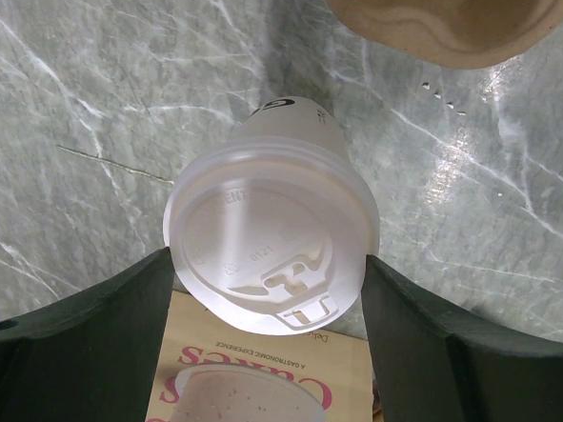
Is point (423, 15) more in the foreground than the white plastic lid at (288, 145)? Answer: No.
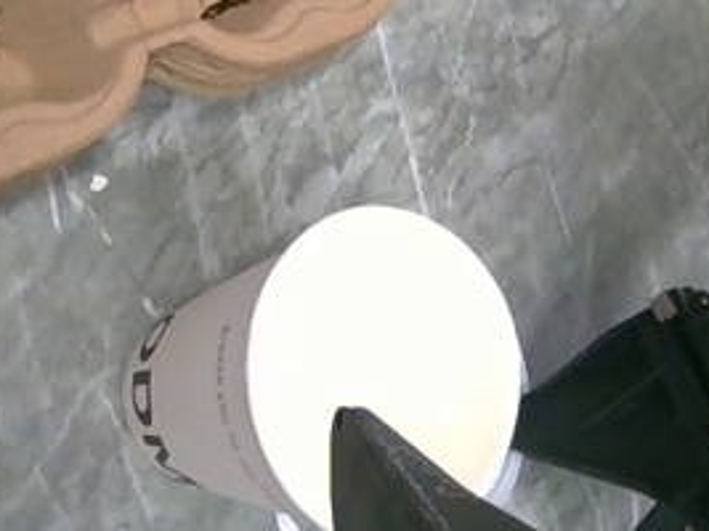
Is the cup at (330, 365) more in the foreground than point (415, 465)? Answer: No.
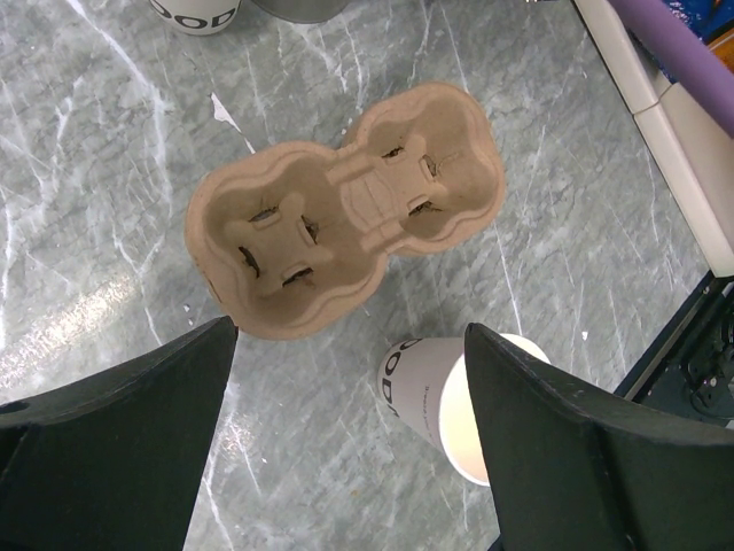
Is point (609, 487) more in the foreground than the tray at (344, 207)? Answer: Yes.
